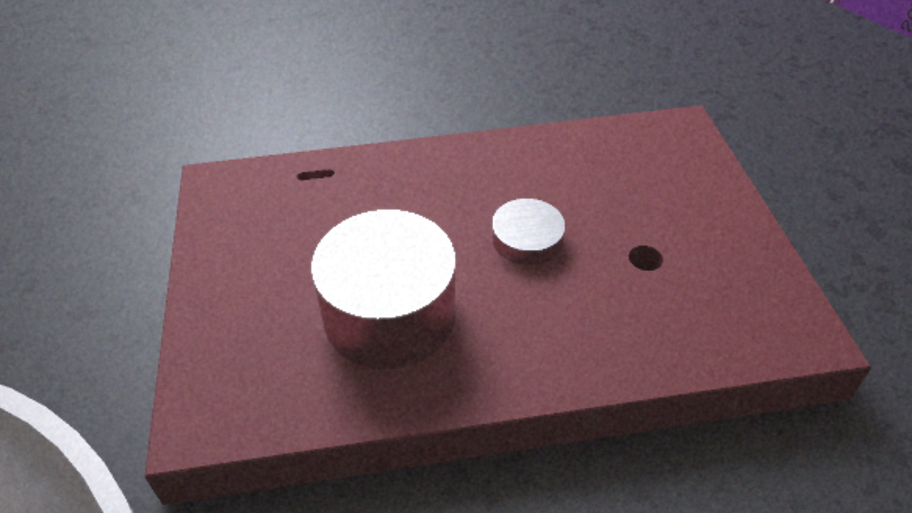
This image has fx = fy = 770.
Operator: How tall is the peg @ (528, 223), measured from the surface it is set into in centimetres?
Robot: about 0.7 centimetres
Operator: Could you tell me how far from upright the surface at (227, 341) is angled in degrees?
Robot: about 90 degrees
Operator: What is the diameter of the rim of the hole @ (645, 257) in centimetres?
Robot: about 1.1 centimetres
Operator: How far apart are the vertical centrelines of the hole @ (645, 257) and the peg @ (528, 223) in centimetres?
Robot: about 4.0 centimetres
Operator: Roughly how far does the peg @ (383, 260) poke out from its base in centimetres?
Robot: about 2.5 centimetres
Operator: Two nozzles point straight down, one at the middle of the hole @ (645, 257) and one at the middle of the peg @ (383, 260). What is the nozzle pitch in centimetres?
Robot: about 8.8 centimetres
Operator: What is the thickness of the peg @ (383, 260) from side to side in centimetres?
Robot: about 4.2 centimetres
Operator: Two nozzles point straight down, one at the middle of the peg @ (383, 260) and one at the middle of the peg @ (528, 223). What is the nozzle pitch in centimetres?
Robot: about 5.6 centimetres
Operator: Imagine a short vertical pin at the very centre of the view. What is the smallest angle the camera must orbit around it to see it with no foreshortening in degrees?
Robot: about 48 degrees
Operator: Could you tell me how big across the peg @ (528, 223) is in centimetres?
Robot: about 2.5 centimetres
